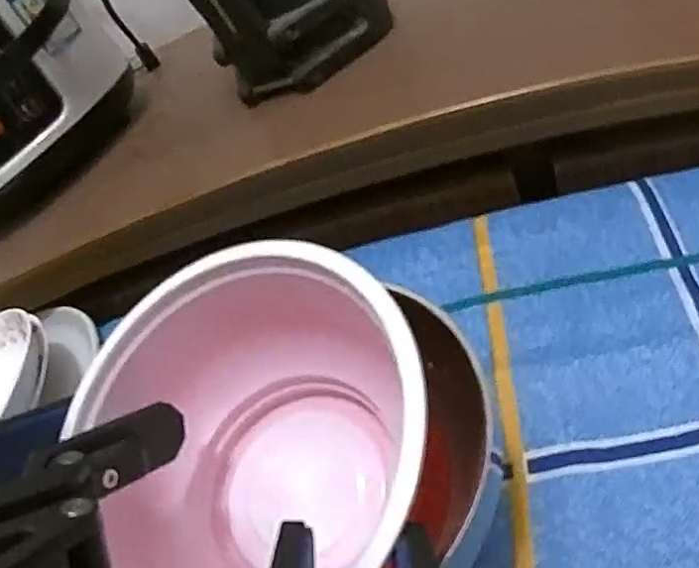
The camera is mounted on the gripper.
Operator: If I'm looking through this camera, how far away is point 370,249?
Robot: Around 30.2 cm.
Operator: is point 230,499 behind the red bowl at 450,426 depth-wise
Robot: Yes.
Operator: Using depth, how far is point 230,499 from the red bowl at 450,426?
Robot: Around 8.3 cm.
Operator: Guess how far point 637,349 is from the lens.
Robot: Around 20.3 cm.
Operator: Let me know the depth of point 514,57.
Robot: Around 29.5 cm.
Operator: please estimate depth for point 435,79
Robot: Around 30.8 cm.
